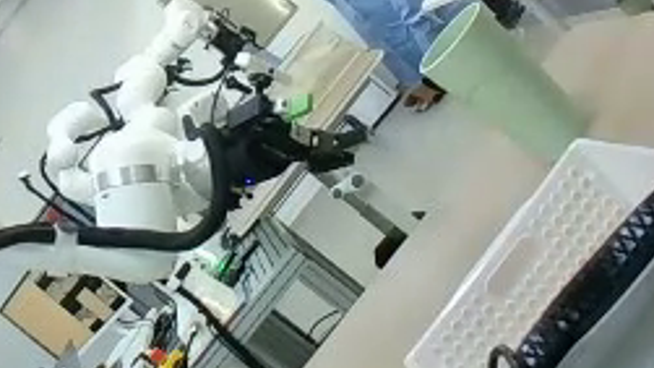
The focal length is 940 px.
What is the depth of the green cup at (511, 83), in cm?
89.1
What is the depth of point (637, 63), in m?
0.86
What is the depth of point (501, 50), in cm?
85.0
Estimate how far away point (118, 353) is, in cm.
277.8
